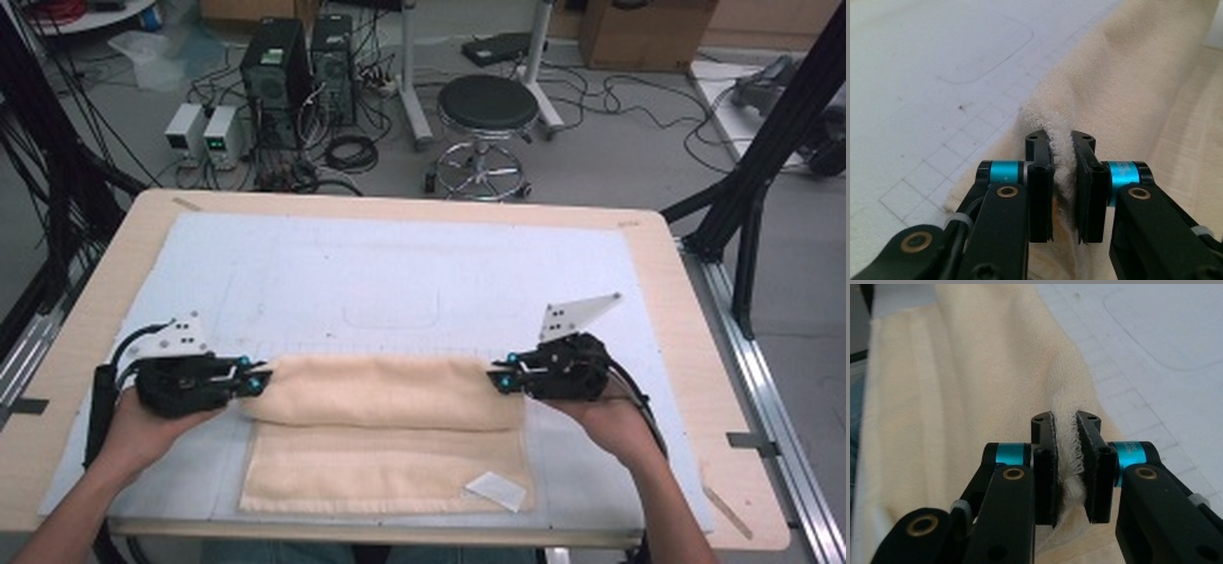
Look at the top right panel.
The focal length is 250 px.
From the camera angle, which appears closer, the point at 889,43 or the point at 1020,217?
the point at 1020,217

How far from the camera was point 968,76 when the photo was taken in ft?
0.834

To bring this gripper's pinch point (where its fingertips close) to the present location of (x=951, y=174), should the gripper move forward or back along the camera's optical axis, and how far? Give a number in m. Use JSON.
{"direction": "forward", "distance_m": 0.071}

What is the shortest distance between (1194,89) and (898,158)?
0.309 m

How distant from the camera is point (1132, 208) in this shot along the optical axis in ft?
0.215

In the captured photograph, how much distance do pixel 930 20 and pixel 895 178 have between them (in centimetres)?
23.1

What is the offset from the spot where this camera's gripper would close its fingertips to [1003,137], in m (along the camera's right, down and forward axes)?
(-0.035, -0.009, 0.089)

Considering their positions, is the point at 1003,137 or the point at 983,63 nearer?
the point at 1003,137

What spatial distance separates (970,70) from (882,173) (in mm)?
134

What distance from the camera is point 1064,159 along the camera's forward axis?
0.319ft

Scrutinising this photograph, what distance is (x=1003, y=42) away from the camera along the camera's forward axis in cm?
30.2

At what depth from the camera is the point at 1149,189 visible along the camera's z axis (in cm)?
7.3

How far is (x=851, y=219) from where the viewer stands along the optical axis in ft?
0.509

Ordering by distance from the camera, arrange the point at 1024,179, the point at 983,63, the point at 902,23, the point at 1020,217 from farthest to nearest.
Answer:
the point at 902,23 → the point at 983,63 → the point at 1024,179 → the point at 1020,217

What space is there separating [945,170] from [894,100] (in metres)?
0.091

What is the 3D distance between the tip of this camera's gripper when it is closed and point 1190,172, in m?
0.154

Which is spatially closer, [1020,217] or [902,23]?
[1020,217]

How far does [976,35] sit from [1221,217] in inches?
11.90

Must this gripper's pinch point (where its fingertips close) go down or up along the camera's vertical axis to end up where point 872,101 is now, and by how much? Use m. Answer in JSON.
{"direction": "up", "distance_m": 0.040}

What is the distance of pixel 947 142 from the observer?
0.200m

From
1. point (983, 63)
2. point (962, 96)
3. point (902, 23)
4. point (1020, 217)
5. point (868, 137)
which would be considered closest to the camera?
point (1020, 217)

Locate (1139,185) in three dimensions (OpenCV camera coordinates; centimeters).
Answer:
(3.0, 1.4, 7.5)

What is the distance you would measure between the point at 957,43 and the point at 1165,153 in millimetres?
247

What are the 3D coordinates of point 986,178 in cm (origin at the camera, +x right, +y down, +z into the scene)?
(-1.7, 1.3, 8.4)

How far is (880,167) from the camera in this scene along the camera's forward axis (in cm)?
18.0

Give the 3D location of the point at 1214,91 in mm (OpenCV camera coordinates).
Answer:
(202, -55, 289)

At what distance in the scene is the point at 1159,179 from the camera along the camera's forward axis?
201 millimetres
